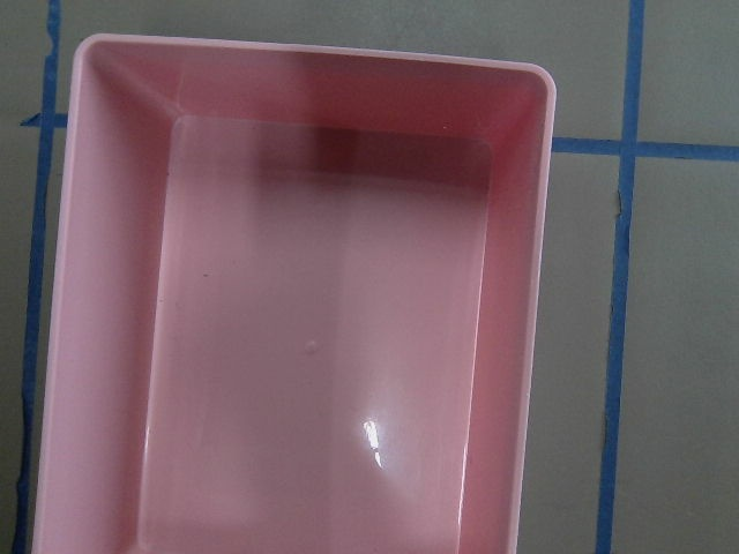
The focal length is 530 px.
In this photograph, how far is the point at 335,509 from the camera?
366 mm

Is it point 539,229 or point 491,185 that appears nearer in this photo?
point 539,229

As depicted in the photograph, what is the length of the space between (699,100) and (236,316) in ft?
1.146

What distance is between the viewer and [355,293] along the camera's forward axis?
1.203ft

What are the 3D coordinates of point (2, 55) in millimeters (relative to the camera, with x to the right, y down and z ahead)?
(-263, -157, 379)

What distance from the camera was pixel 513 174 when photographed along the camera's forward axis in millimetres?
314

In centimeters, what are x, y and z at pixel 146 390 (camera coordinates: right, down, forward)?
(-15.5, 8.0, 36.7)

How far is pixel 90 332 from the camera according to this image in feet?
0.986

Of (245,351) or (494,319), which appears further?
(245,351)

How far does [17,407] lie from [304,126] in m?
0.284

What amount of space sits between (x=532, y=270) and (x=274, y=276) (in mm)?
179

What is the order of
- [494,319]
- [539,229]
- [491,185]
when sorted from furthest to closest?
[491,185] > [494,319] > [539,229]

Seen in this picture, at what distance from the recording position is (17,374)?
1.238 feet

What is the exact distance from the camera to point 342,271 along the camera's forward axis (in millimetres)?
367

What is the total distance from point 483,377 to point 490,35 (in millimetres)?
233

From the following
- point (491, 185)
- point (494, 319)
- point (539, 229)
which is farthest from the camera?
point (491, 185)

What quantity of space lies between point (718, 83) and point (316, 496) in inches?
15.51

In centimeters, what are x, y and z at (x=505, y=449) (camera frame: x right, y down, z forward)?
(7.1, 9.3, 28.3)

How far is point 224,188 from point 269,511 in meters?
0.225

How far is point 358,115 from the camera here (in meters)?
0.344

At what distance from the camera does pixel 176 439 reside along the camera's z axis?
14.54 inches

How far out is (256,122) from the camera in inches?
14.53

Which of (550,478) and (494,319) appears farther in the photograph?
(550,478)
